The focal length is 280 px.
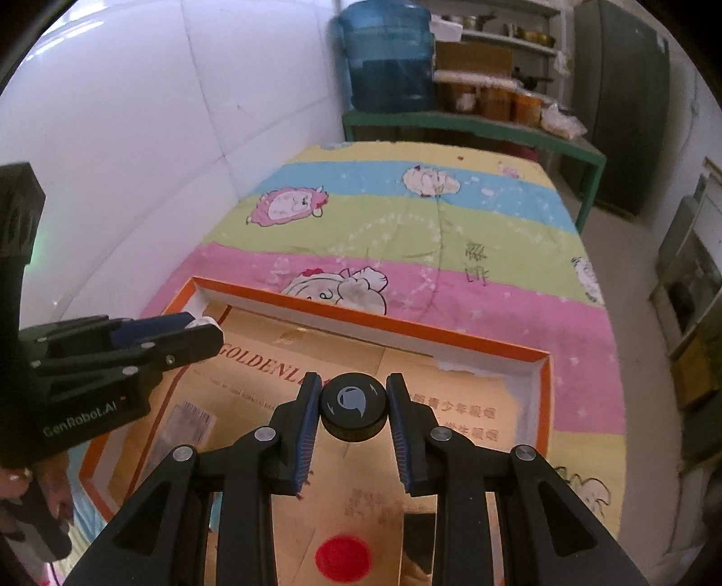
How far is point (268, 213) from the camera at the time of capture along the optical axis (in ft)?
1.139

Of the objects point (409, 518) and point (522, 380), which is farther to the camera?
point (522, 380)

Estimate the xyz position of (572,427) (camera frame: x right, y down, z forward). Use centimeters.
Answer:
(15.4, 8.4, 13.9)

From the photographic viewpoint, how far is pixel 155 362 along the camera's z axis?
97mm

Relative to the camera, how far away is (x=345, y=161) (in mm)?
438

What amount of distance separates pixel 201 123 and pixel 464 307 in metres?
0.409

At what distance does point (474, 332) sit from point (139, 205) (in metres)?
0.377

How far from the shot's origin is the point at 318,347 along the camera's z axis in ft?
0.668

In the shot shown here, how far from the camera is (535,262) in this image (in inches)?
9.49

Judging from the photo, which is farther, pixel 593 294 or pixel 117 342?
pixel 593 294

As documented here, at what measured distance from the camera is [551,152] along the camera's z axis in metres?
1.291

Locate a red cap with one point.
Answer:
(342, 557)

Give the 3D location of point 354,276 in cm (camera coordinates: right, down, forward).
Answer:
(-0.1, -2.9, 25.0)

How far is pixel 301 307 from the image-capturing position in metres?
0.201

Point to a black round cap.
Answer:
[353, 413]

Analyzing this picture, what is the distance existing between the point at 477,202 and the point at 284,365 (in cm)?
30.0

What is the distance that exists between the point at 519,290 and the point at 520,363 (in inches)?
3.63

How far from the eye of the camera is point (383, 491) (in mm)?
134

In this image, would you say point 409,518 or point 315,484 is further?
point 315,484

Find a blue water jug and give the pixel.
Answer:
[383,54]
